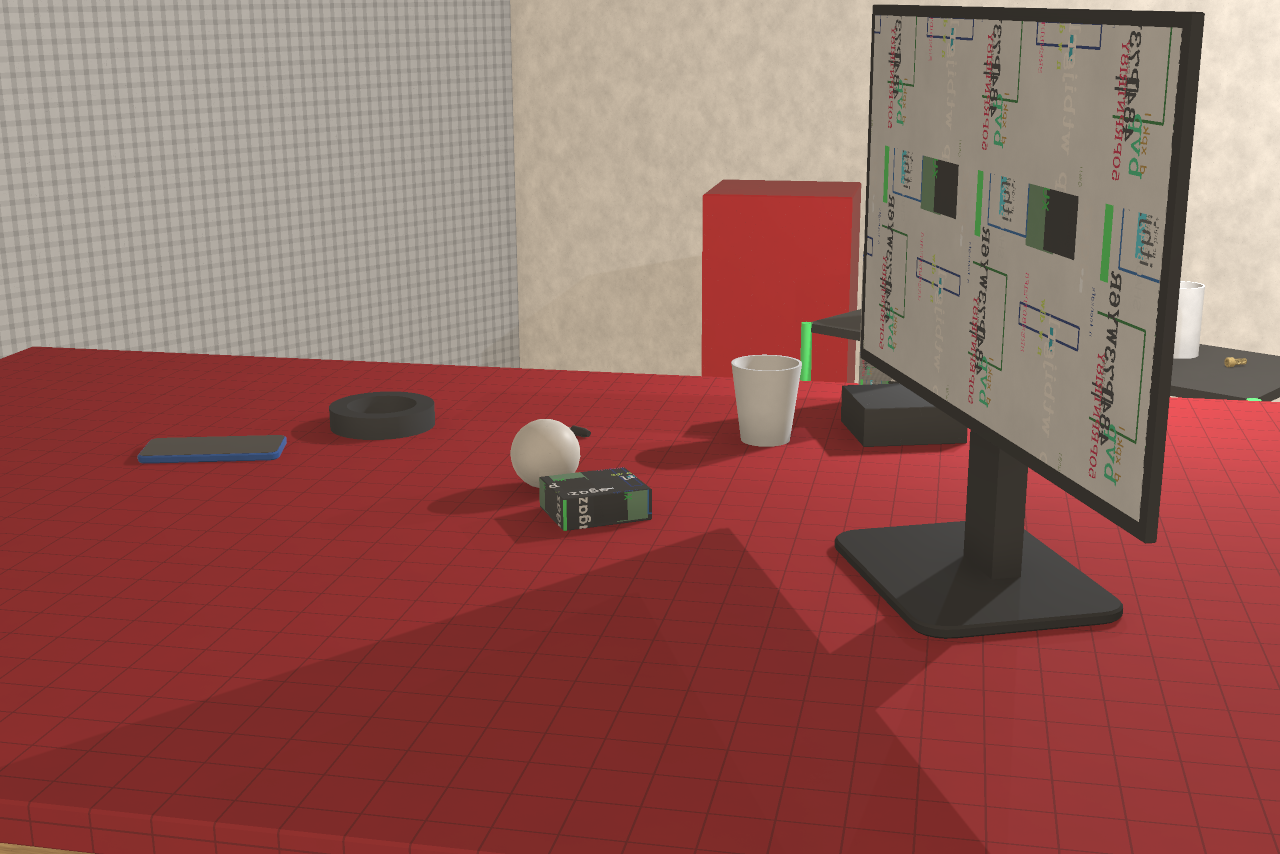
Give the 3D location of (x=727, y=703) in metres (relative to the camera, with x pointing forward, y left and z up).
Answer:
(1.036, -0.059, -0.186)

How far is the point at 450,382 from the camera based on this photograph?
188.7 centimetres

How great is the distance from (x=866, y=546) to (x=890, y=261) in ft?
0.850

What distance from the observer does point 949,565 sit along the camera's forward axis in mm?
1254

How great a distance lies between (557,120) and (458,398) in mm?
3505

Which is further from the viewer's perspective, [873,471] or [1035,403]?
[873,471]

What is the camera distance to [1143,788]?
924 millimetres

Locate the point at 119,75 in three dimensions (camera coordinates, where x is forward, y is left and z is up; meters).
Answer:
(4.237, 1.429, 0.965)

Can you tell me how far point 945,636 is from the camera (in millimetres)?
1135

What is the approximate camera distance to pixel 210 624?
3.838 ft

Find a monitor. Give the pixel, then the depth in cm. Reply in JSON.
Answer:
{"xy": [1025, 285], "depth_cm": 111.1}

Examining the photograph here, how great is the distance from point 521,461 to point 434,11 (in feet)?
12.562

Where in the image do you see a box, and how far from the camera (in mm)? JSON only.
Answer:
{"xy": [896, 417], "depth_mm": 1607}

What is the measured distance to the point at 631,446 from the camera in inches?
63.76

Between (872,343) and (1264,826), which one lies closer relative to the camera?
(1264,826)

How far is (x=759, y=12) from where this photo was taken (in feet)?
14.813

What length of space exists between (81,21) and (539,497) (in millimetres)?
3229

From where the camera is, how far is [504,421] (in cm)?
171.6

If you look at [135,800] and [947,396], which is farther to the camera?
[947,396]
